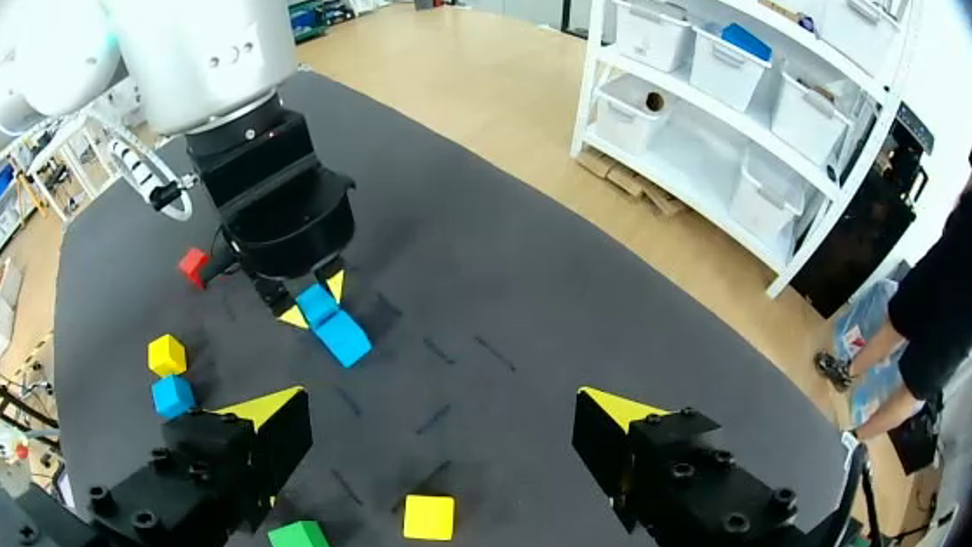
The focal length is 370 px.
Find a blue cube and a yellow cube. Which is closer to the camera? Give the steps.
Blue cube: pixel (342, 333), depth ≈ 28.2 cm
Yellow cube: pixel (427, 513), depth ≈ 19.6 cm
Compare the depths: 19.6 < 28.2
Answer: yellow cube
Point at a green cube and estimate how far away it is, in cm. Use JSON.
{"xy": [298, 546], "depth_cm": 17.7}
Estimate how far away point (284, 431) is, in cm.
8.7
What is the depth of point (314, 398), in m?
0.278
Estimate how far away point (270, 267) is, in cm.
17.3
